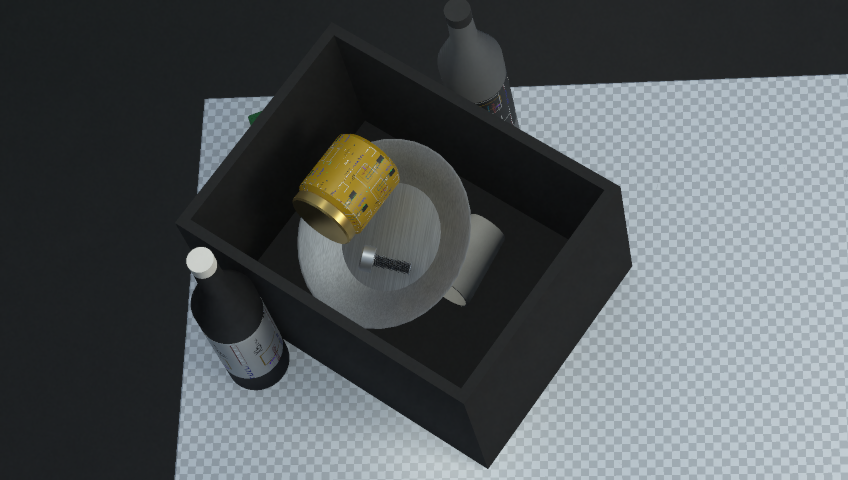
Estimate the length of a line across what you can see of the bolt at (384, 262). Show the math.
Actual size ≈ 5.8 cm
Edges: (361, 257), (410, 269)
Size in pixels = √((410 - 361)² + (269 - 257)²) = 50 px
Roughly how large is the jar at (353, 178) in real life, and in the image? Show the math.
Actual size ≈ 12.1 cm
Edges: (314, 229), (377, 148)
Size in pixels = √((377 - 314)² + (229 - 148)²) = 103 px
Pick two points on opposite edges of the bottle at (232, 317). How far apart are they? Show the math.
Actual size ≈ 7.3 cm
Edges: (204, 333), (262, 301)
Size in pixels = √((262 - 204)² + (333 - 301)²) = 66 px
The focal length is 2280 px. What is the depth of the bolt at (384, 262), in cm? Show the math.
Distance = focal length × actual size / size in pixels = 2280 × 5.8 / 50 = 264.5 cm
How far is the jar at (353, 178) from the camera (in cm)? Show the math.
Distance = focal length × actual size / size in pixels = 2280 × 12.1 / 103 = 267.8 cm
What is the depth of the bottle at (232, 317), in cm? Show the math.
Distance = focal length × actual size / size in pixels = 2280 × 7.3 / 66 = 252.2 cm
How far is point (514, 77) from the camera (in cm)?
362.5
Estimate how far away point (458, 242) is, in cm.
258.1
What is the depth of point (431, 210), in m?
2.619
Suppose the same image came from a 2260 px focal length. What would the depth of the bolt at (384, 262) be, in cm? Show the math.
Distance = focal length × actual size / size in pixels = 2260 × 5.8 / 50 = 262.2 cm
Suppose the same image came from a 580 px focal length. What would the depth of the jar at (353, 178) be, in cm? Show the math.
Distance = focal length × actual size / size in pixels = 580 × 12.1 / 103 = 68.1 cm
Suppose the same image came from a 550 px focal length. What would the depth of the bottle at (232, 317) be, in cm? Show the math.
Distance = focal length × actual size / size in pixels = 550 × 7.3 / 66 = 60.8 cm
